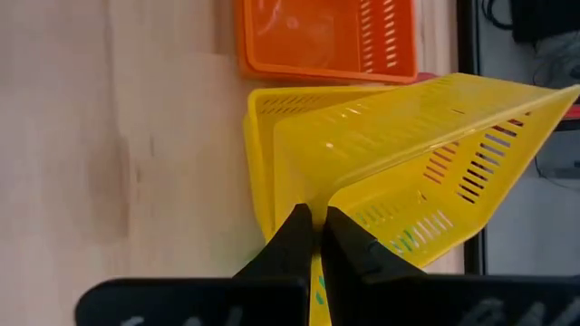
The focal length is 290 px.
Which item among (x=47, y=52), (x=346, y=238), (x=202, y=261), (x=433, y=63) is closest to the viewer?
(x=346, y=238)

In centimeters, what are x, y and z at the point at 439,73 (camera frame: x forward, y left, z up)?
(35.5, -18.2, 11.1)

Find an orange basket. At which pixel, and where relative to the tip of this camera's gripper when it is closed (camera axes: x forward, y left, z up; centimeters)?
(326, 37), offset (16.4, -2.5, 13.8)

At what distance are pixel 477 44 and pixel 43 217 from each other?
1.561 feet

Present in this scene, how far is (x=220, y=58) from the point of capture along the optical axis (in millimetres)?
236

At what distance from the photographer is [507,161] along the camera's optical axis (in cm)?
17.0

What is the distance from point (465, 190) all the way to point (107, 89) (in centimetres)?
25.1

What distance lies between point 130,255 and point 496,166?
0.813 feet

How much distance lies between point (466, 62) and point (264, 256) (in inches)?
16.19

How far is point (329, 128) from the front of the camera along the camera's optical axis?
0.120 meters

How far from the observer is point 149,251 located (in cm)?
21.5

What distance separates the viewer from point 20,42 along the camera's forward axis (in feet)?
0.593

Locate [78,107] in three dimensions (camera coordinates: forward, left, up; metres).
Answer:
(0.194, 0.139, 0.039)

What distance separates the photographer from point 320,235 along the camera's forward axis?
0.090 m

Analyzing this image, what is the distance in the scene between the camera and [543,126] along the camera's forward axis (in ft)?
0.497

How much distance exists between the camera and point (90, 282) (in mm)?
199

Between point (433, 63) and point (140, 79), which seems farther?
point (433, 63)

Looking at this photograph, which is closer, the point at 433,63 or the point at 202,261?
the point at 202,261
